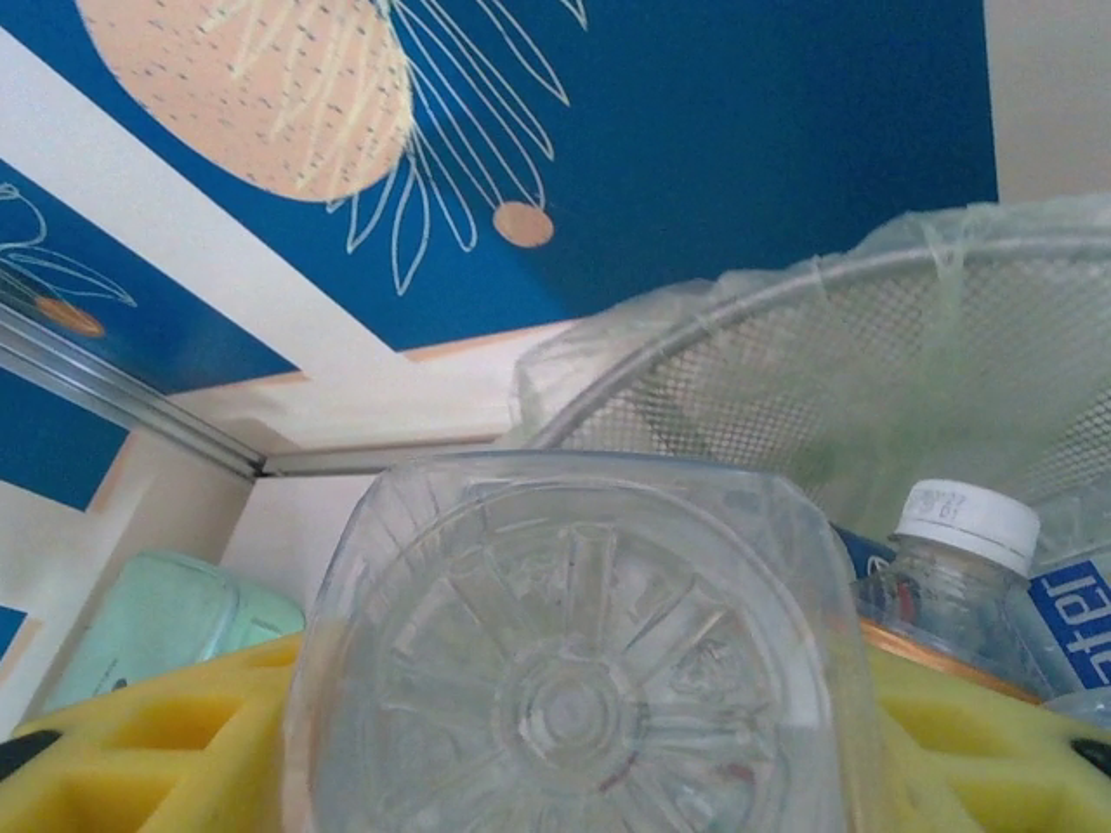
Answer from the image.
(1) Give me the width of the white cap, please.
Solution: I'd say 16 millimeters.
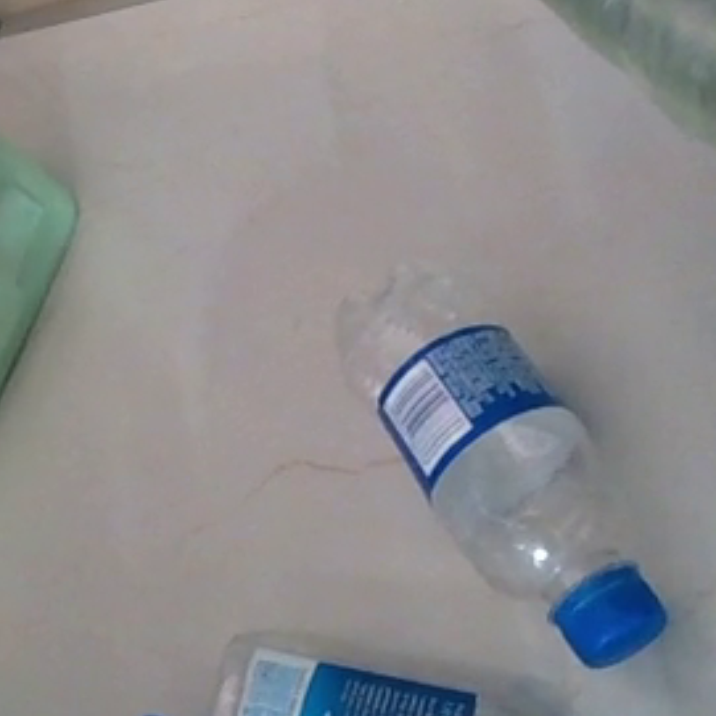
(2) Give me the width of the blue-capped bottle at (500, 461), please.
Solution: I'd say 54 millimeters.
